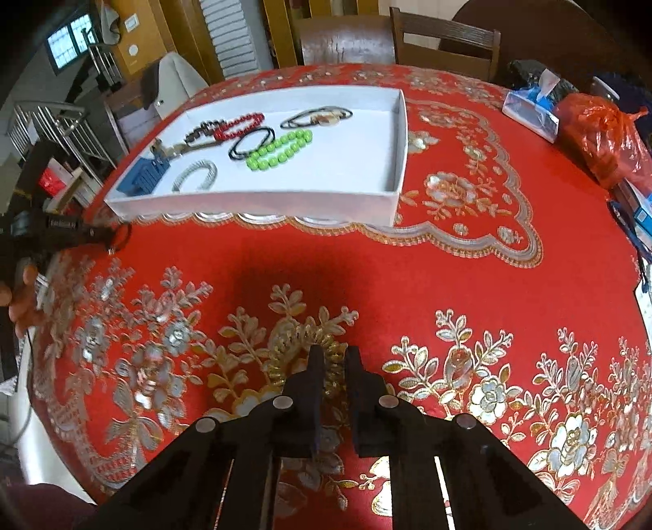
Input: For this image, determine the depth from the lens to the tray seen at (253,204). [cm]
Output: 17.7 centimeters
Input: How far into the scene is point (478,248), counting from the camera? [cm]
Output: 15.8 centimeters
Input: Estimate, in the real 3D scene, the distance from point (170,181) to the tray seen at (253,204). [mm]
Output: 159 millimeters
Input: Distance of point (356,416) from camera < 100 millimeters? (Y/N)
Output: Y
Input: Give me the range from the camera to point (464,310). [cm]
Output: 14.1 centimeters
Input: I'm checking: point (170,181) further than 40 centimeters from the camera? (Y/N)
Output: N
